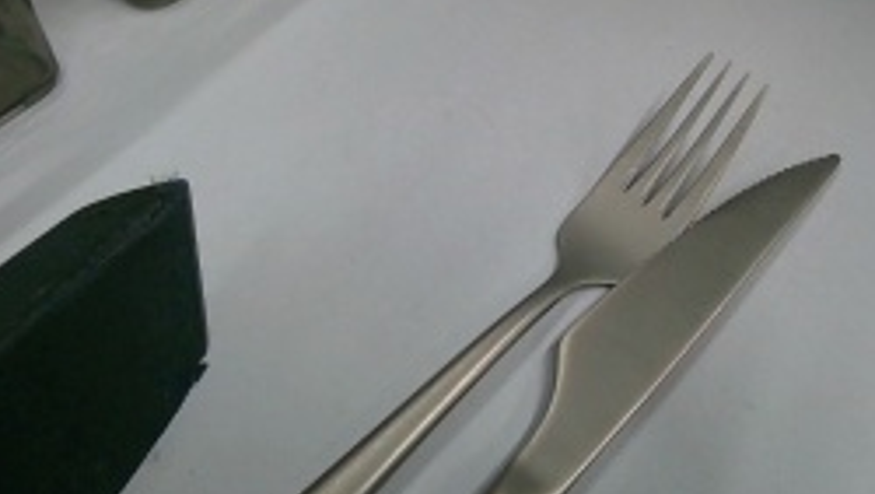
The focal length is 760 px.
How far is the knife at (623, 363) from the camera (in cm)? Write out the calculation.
Physical size ≈ 2.0 cm
Endpoints: (575, 322), (652, 388)
Apparent size = √((652 − 575)² + (388 − 322)²) = 101 px
Depth = focal length × physical size ÷ apparent size = 760 × 2.0 ÷ 101 = 15.0 cm
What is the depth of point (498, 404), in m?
0.148
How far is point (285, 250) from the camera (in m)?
0.170
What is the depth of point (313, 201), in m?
0.180
